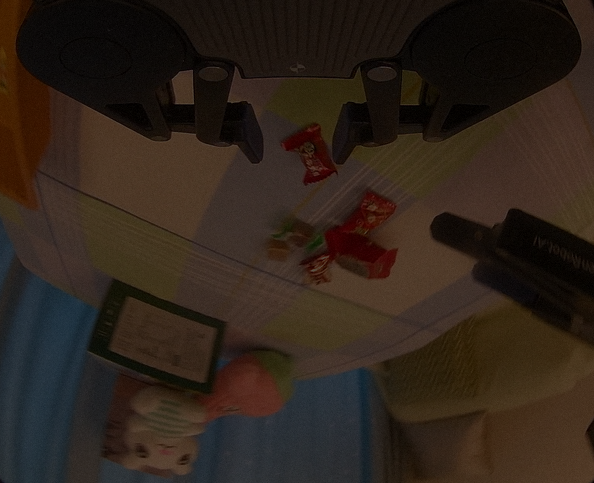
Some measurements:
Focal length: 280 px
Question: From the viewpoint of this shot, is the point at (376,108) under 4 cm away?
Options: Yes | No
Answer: No

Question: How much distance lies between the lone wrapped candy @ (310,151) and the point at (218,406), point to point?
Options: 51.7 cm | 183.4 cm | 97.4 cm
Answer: 51.7 cm

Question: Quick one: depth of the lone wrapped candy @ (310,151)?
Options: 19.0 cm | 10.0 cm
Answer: 19.0 cm

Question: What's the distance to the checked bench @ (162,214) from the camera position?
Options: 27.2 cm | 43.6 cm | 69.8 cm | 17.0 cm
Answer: 27.2 cm

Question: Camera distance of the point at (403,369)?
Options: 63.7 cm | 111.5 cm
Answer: 111.5 cm

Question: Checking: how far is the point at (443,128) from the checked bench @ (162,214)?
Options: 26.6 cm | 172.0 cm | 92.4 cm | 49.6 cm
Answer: 26.6 cm

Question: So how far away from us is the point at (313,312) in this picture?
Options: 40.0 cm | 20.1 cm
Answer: 40.0 cm

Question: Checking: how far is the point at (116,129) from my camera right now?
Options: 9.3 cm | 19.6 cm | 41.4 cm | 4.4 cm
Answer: 19.6 cm

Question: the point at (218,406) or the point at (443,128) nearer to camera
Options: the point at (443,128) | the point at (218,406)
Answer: the point at (443,128)

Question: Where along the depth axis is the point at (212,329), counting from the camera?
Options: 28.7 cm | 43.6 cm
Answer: 43.6 cm

